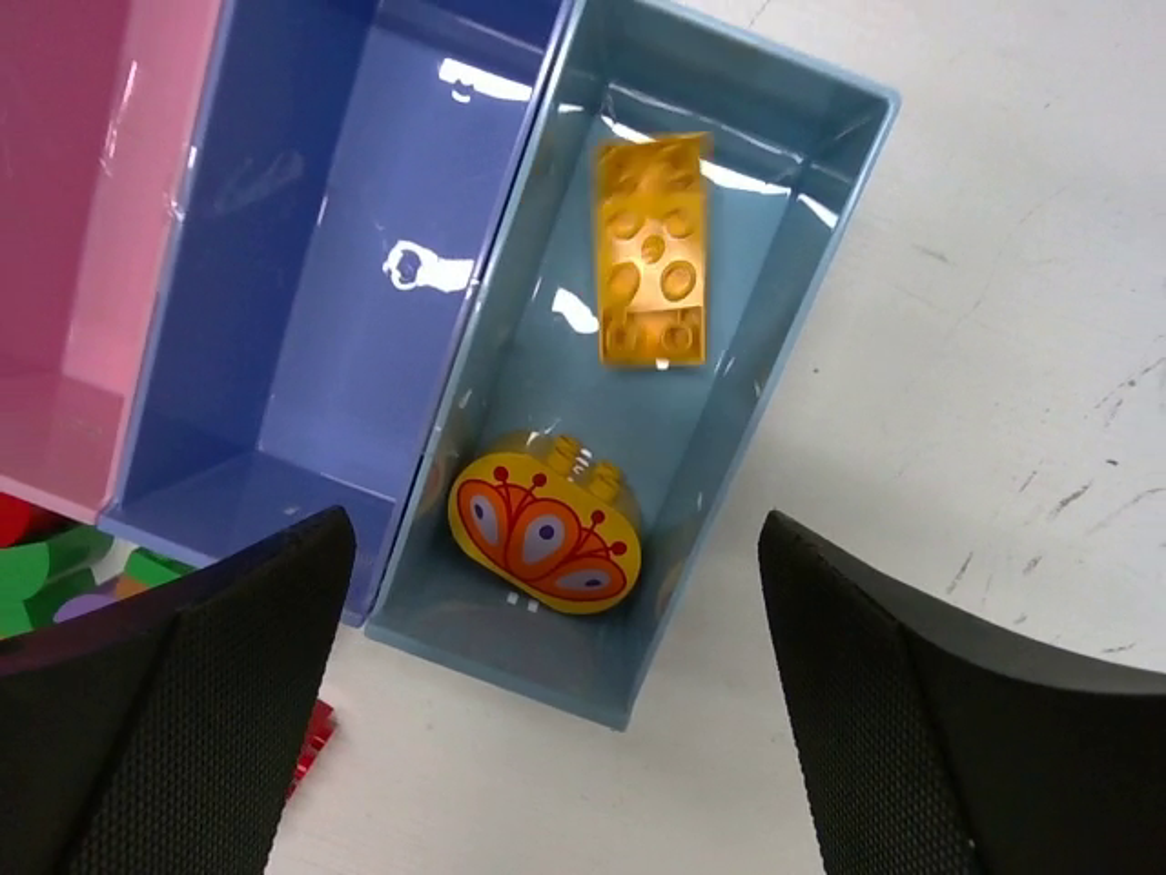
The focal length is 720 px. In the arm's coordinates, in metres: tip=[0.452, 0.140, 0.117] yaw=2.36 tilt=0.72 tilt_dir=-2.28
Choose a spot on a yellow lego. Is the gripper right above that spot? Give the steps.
Yellow lego: pixel (543, 514)
Going straight down, the gripper lands at: (580, 457)
Error right in the picture ≈ -0.011 m
Error up in the picture ≈ -0.016 m
Picture right, in the arm's axes = (cos(yaw), sin(yaw)) = (cos(2.36), sin(2.36)) = (-0.710, 0.704)
Picture up, in the arm's axes = (-sin(yaw), cos(yaw)) = (-0.704, -0.710)
Move = error right · picture right + error up · picture up = -0.011 · (-0.710, 0.704) + (-0.016) · (-0.704, -0.710) = (0.019, 0.004) m
Goal = tip + move = (0.452, 0.140) + (0.019, 0.004) = (0.471, 0.144) m
Length of the move = √(0.019² + 0.004²) = 0.019 m
Lined up (within 0.02 m)? 0.019 < 0.02, so yes
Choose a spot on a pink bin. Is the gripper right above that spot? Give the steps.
Pink bin: pixel (99, 77)
Going straight down, the gripper lands at: (580, 457)
Error right in the picture ≈ -0.153 m
Error up in the picture ≈ 0.117 m
Picture right, in the arm's axes = (cos(yaw), sin(yaw)) = (cos(2.36), sin(2.36)) = (-0.710, 0.704)
Picture up, in the arm's axes = (-sin(yaw), cos(yaw)) = (-0.704, -0.710)
Move = error right · picture right + error up · picture up = -0.153 · (-0.710, 0.704) + 0.117 · (-0.704, -0.710) = (0.026, -0.191) m
Goal = tip + move = (0.452, 0.140) + (0.026, -0.191) = (0.478, -0.051) m
Length of the move = √(0.026² + (-0.191)²) = 0.193 m
Lined up (within 0.02 m)? 0.193 ≥ 0.02, so no
